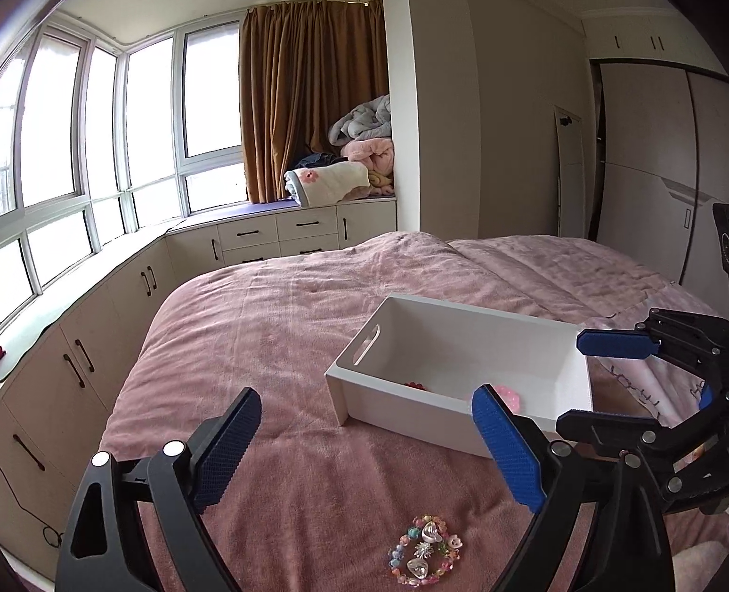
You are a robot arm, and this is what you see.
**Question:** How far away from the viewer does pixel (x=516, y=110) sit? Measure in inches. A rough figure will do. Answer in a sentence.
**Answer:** The range from the camera to pixel (x=516, y=110) is 55 in.

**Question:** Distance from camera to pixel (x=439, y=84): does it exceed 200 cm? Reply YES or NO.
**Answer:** NO.

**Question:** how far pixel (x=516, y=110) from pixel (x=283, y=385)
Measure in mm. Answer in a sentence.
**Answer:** The 3D distance between pixel (x=516, y=110) and pixel (x=283, y=385) comes to 1994 mm.

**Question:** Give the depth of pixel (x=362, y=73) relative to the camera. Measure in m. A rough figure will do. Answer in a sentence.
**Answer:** Pixel (x=362, y=73) sits 1.72 m from the camera.

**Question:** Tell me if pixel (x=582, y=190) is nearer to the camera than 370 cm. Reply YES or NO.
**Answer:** YES.

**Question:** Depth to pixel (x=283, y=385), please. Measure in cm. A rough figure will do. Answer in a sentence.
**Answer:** From the viewpoint of this photo, pixel (x=283, y=385) is 40 cm away.

